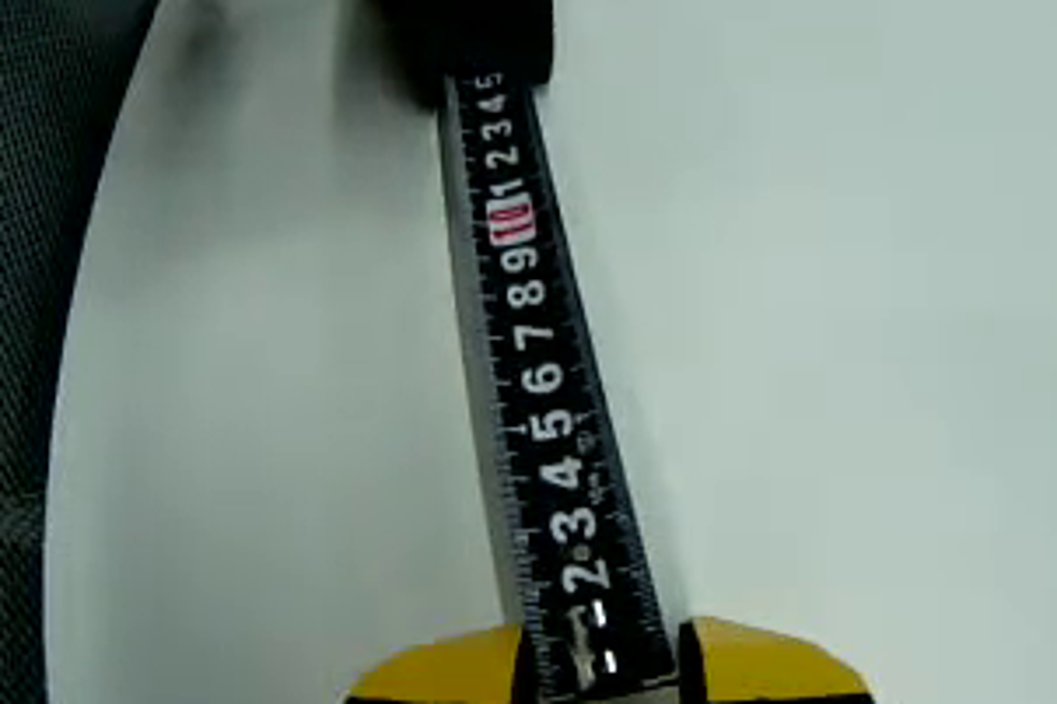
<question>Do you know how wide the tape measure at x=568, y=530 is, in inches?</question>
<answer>1.0</answer>
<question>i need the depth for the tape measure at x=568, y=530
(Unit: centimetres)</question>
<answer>12.6</answer>
